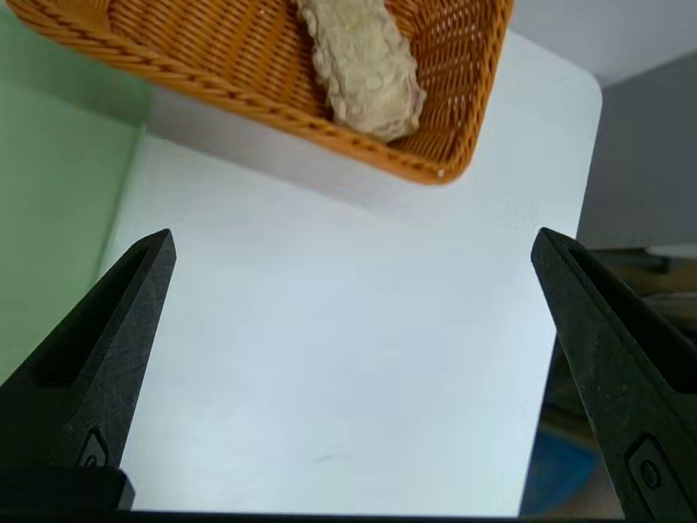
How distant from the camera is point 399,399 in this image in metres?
0.401

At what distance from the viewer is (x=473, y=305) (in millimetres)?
433

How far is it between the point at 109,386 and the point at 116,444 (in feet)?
0.038

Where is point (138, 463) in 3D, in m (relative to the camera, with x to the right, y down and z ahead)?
(-0.148, 0.143, 0.319)

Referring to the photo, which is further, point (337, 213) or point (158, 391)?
point (337, 213)

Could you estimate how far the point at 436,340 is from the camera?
41.7 centimetres

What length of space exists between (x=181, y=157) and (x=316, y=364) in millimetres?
189

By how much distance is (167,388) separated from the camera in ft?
1.078

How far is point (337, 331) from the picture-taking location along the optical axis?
0.381 meters

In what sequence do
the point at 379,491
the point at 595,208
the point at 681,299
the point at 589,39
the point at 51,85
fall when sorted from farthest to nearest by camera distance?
the point at 681,299 → the point at 595,208 → the point at 589,39 → the point at 379,491 → the point at 51,85

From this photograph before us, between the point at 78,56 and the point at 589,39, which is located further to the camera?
the point at 589,39

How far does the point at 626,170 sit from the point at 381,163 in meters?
0.577

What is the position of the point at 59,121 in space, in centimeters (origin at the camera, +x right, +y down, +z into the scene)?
(-19.6, -9.5, 30.4)

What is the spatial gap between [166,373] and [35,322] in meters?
0.092

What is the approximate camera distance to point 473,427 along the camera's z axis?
1.408 feet

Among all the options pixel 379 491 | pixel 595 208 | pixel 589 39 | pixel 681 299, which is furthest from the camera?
pixel 681 299

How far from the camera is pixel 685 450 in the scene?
7.0 centimetres

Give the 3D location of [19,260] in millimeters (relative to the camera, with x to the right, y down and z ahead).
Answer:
(-216, -1, 292)

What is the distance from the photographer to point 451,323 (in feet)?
1.388

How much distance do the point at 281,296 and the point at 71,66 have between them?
218 mm

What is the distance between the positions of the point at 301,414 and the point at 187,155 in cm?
21.6

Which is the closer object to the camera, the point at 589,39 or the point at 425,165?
the point at 425,165

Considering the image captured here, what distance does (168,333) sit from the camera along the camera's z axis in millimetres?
330
